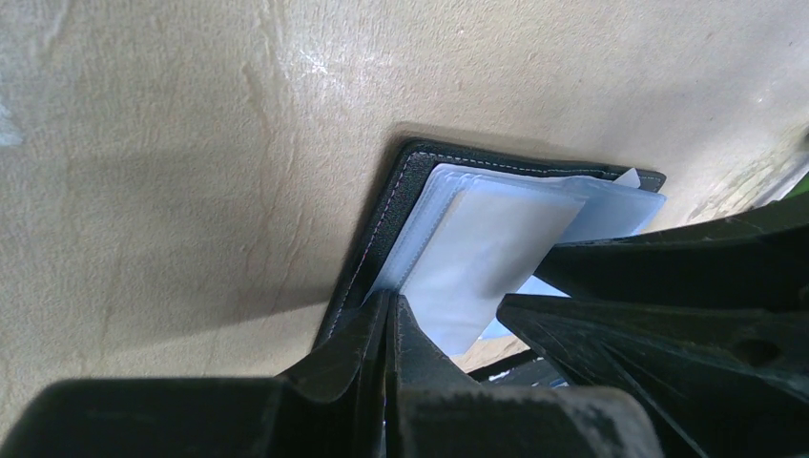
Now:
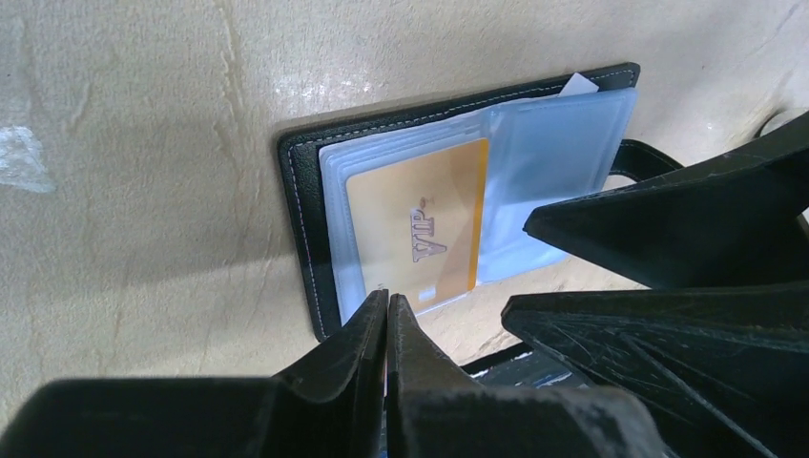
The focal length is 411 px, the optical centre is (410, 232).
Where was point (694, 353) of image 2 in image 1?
moved
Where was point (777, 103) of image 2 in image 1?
out of view
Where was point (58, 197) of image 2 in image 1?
[26, 153]
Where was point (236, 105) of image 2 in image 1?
[271, 41]
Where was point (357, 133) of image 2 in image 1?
moved
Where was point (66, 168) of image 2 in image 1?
[37, 112]
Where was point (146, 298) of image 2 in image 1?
[143, 290]
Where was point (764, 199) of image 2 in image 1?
out of view
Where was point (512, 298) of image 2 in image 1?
moved
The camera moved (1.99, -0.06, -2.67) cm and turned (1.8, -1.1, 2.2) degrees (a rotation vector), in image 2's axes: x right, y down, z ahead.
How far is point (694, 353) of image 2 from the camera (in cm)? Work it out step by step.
In image 1: it moved, so can't triangulate
Depth ≈ 10.9 cm
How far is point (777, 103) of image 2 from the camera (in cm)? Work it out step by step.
In image 1: out of view, so can't triangulate
Depth ≈ 27.5 cm
